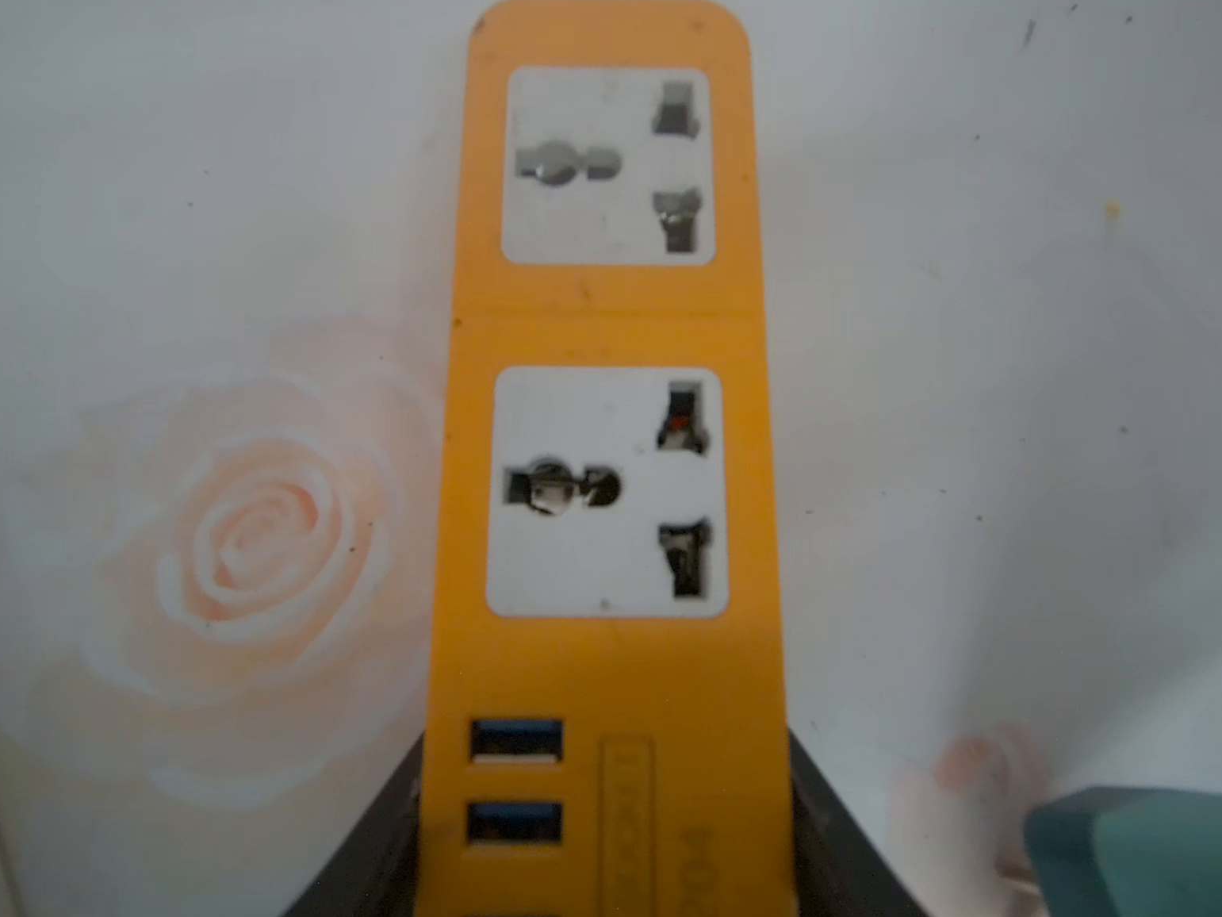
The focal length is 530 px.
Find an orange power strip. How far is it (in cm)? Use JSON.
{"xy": [606, 802], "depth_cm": 6.7}
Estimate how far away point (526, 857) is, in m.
0.07
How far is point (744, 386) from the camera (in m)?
0.08
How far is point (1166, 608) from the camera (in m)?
0.12
